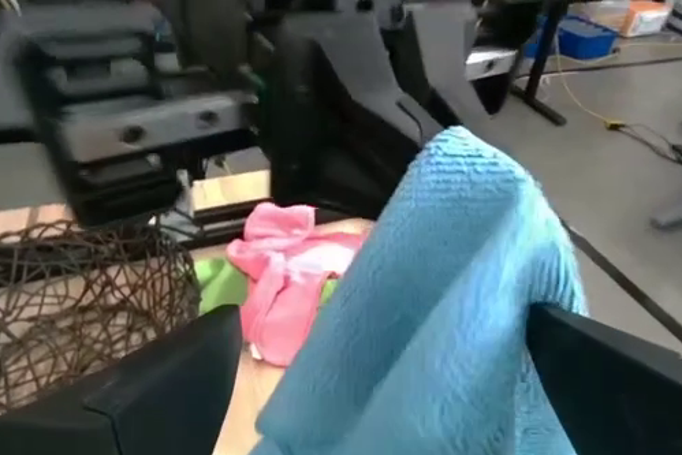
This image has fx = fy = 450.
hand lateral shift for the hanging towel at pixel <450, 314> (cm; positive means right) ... 1.4
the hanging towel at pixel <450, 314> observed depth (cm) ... 10.9
